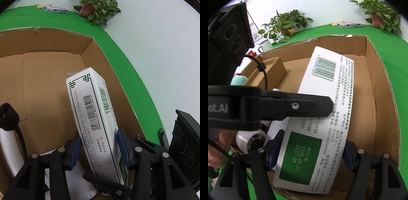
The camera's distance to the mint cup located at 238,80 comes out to 9.1 inches.
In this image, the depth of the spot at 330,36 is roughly 9.2 inches.
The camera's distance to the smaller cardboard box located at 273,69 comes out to 9.8 inches.
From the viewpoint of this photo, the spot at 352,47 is 9.2 inches away.
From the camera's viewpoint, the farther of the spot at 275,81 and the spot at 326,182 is the spot at 275,81.
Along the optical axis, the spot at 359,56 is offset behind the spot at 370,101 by 3.4 inches.
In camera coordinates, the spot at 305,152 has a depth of 3.4 inches.
